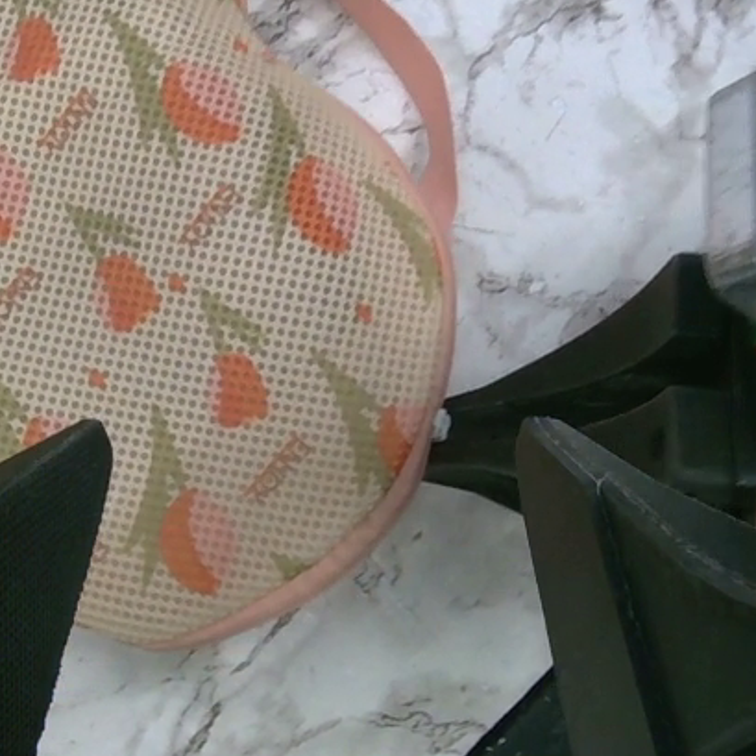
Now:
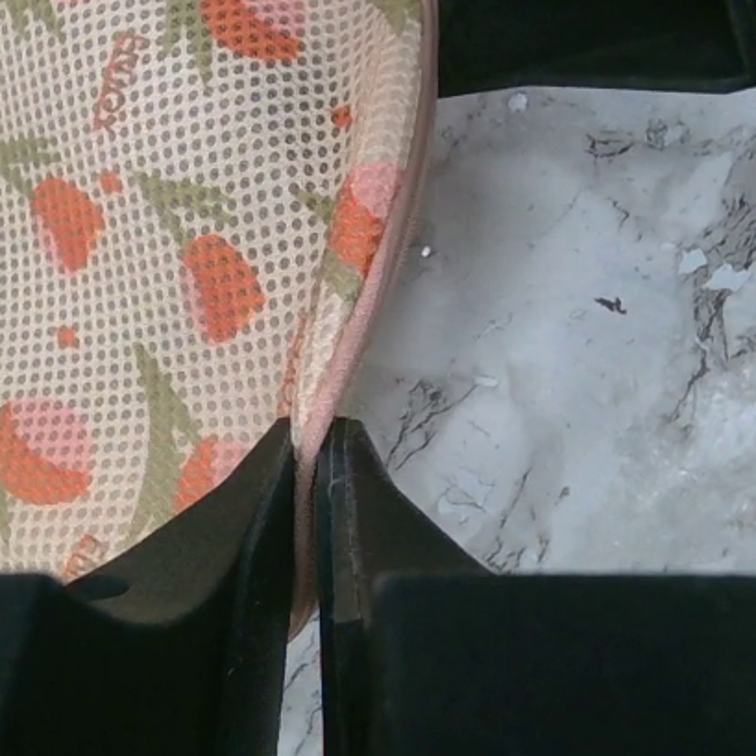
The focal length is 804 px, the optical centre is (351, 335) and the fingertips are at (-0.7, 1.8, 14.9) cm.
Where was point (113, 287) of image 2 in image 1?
[148, 357]
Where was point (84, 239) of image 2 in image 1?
[135, 312]
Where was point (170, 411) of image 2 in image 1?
[167, 461]
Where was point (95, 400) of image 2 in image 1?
[109, 435]
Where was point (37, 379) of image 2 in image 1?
[65, 404]
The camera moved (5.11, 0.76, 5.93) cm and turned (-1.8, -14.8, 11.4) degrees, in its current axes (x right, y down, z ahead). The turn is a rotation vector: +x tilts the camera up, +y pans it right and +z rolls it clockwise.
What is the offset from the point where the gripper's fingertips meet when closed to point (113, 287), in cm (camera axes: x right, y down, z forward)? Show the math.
Match in image 1: (148, 357)
Lens distortion: small
Without the rotation = (148, 357) rotated by (1.8, 14.8, -11.4) degrees = (364, 350)
Parallax in x = 364 − 113 = 251 px
Pixels from centre = 364 − 351 = 13 px
Depth = (focal length × move right − pixels from centre × move ahead) / parallax = (804 × 5.11 − 13 × 5.93) / 251 = (4108.44 − 77.09) / 251 = 4031.35 / 251 = 16.1 cm
Right of the camera = (x − centre x) × depth / focal length = (113 − 351) × 16.1 / 804 = -4.8 cm
Down from the camera = (y − centre y) × depth / focal length = (287 − 335) × 16.1 / 804 = -1.0 cm
From the fingertips = (right, down, depth) − fingertips = (-4.8, -1.0, 16.1) − (-0.7, 1.8, 14.9) = (-4.1, -2.8, 1.2) cm
Between the fingers? no
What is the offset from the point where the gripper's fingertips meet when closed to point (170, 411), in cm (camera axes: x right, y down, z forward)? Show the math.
Match in image 1: (167, 461)
Lens distortion: small
Without the rotation = (167, 461) rotated by (1.8, 14.8, -11.4) degrees = (402, 446)
Parallax in x = 402 − 170 = 232 px
Pixels from centre = 402 − 351 = 51 px
Depth = (focal length × move right − pixels from centre × move ahead) / parallax = (804 × 5.11 − 51 × 5.93) / 232 = (4108.44 − 302.43) / 232 = 3806.01 / 232 = 16.4 cm
Right of the camera = (x − centre x) × depth / focal length = (170 − 351) × 16.4 / 804 = -3.7 cm
Down from the camera = (y − centre y) × depth / focal length = (411 − 335) × 16.4 / 804 = 1.6 cm
From the fingertips = (right, down, depth) − fingertips = (-3.7, 1.6, 16.4) − (-0.7, 1.8, 14.9) = (-3.0, -0.2, 1.5) cm
Between the fingers? maybe
